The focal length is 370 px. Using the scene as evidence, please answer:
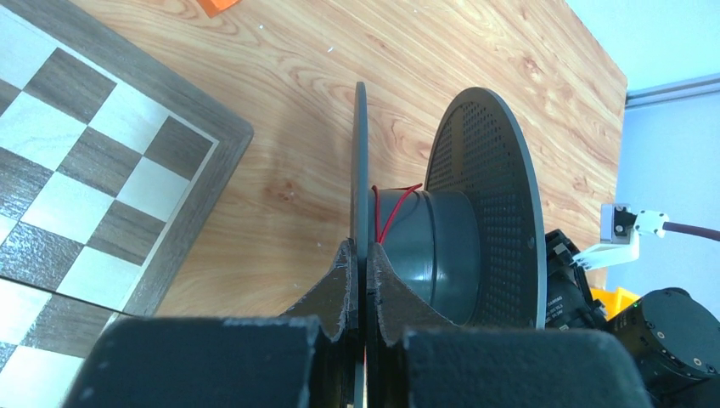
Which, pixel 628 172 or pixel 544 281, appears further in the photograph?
pixel 628 172

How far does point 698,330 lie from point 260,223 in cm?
31.3

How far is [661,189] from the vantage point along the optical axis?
742 mm

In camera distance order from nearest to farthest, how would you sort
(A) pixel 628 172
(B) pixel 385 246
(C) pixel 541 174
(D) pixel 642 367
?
(B) pixel 385 246 → (D) pixel 642 367 → (C) pixel 541 174 → (A) pixel 628 172

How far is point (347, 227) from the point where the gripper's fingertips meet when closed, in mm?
192

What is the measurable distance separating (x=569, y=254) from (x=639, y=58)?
610 millimetres

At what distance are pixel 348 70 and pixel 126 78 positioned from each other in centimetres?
18.4

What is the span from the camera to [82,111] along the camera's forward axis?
0.202 m

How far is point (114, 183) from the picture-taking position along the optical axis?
211mm

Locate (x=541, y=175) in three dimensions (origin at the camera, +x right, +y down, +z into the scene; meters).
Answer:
(0.264, -0.048, 0.554)

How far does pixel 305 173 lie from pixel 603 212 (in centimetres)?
27.1

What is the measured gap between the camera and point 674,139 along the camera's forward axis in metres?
0.744

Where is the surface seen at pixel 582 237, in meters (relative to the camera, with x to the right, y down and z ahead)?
(0.378, 0.053, 0.640)

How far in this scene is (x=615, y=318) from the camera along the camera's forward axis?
0.896 ft

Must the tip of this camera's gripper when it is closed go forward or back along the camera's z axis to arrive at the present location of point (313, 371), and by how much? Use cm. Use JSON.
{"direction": "back", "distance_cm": 11.6}

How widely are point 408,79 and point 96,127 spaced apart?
28.2 centimetres

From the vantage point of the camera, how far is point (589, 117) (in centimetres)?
65.4

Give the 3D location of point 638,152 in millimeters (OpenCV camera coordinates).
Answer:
(592, -119, 789)

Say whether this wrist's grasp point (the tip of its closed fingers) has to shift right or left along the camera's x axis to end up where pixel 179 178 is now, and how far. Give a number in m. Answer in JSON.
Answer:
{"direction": "left", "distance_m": 0.118}

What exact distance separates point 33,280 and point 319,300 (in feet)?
0.638

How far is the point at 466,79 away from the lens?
444 millimetres

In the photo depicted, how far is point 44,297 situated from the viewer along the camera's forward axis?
193 millimetres

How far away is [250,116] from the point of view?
286mm

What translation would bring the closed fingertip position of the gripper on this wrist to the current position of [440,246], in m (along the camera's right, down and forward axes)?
(0.037, 0.002, 0.029)

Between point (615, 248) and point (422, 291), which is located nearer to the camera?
point (422, 291)

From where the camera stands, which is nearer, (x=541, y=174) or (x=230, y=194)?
(x=230, y=194)

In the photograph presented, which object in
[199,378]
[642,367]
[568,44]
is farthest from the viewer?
[568,44]
